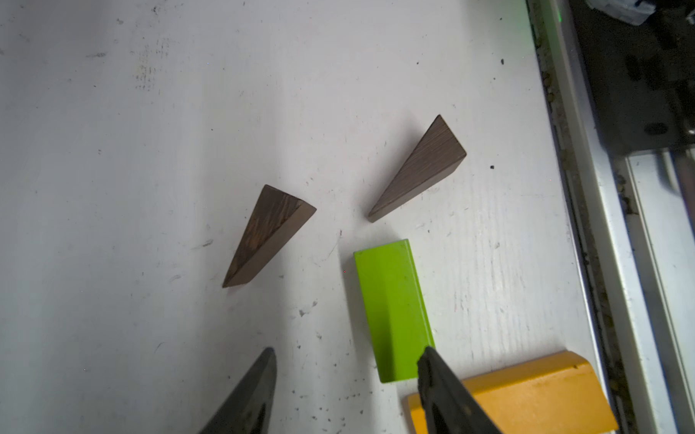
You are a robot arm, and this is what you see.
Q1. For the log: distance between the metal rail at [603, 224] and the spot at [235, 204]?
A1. ~226 mm

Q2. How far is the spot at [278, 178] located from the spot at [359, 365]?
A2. ~123 mm

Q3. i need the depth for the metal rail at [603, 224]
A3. ~145 mm

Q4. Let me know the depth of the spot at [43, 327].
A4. ~192 mm

